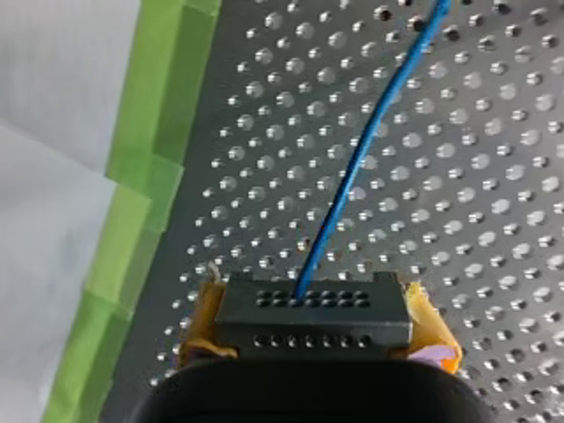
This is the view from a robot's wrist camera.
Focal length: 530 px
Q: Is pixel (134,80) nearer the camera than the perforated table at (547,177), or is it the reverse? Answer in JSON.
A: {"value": "perforated table at (547,177)"}
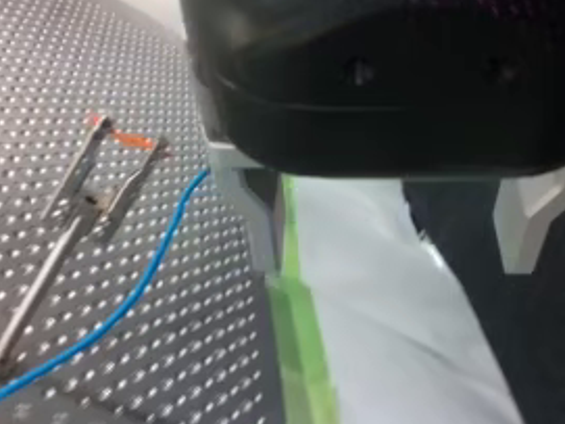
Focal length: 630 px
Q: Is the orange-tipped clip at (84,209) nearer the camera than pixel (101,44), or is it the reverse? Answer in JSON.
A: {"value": "orange-tipped clip at (84,209)"}
